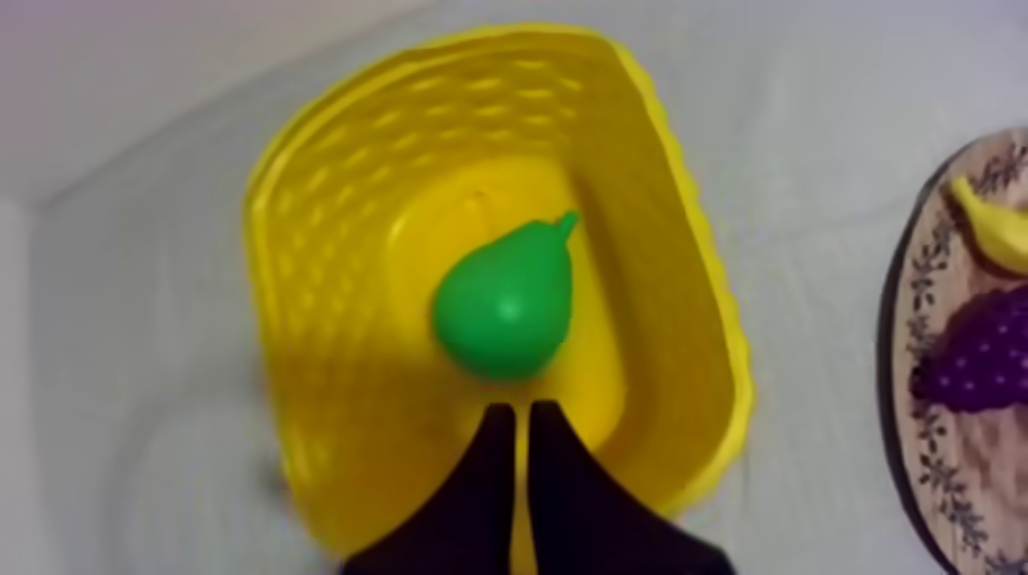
Measure the width of the pear from the image. Answer in cm. Return JSON.
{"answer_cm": 6.9}
Hey, which is nearer the camera, the basket or the pear? Return JSON.
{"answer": "pear"}
